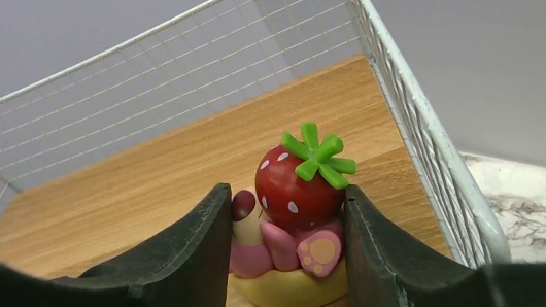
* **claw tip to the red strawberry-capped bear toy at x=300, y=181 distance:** 0.9 inches
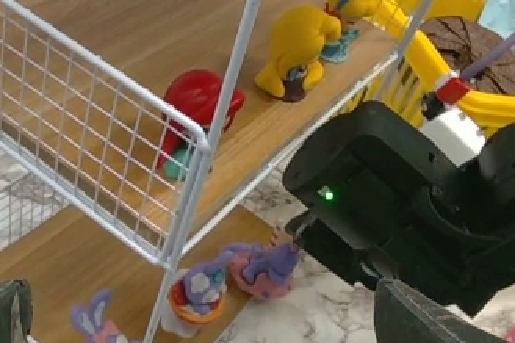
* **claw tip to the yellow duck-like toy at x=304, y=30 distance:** 9.2 inches
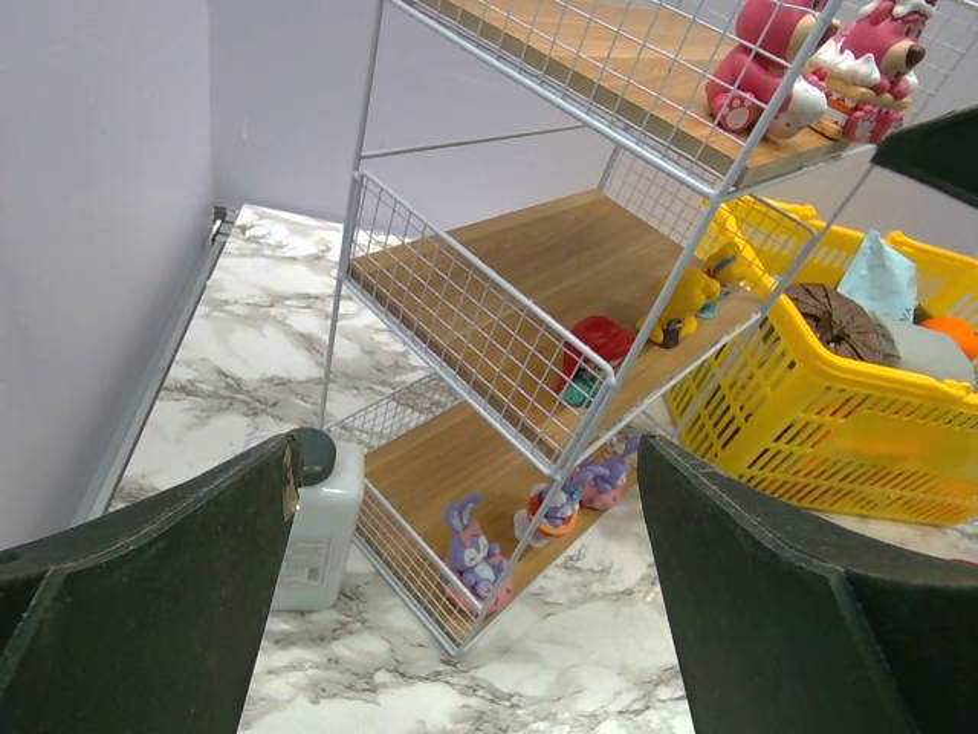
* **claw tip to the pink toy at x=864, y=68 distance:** 10.1 inches
